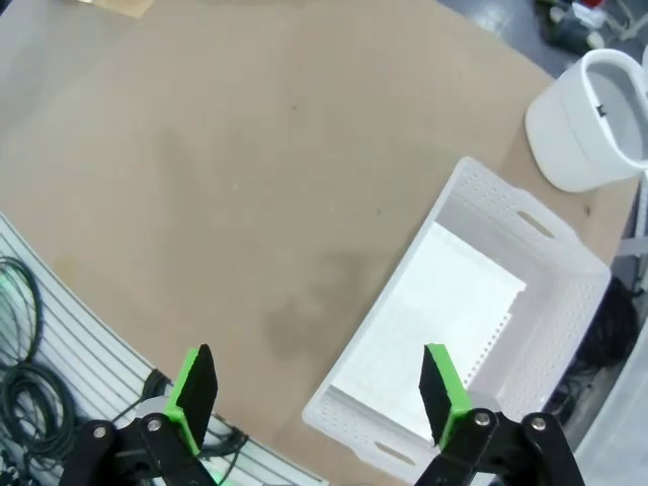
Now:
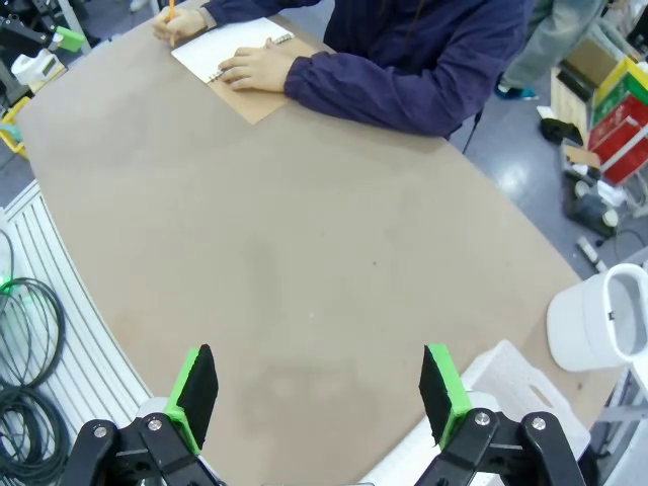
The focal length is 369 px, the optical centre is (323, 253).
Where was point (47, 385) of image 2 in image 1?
[40, 353]
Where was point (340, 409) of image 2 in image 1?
[294, 284]
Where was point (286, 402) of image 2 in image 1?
[232, 291]
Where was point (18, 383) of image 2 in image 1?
[16, 362]
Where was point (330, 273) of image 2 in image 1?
[247, 134]
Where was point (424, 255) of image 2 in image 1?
[354, 85]
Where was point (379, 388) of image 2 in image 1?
[332, 249]
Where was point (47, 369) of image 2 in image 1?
[35, 336]
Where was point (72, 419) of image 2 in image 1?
[71, 378]
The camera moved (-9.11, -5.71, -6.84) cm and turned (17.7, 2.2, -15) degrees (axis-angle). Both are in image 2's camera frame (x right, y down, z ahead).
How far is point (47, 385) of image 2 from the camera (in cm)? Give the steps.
In image 1: (40, 353)
Lens distortion: too large to triangulate
Estimated depth ≈ 53.2 cm
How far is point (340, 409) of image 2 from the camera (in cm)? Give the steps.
In image 1: (294, 284)
Lens distortion: too large to triangulate
Estimated depth ≈ 43.6 cm
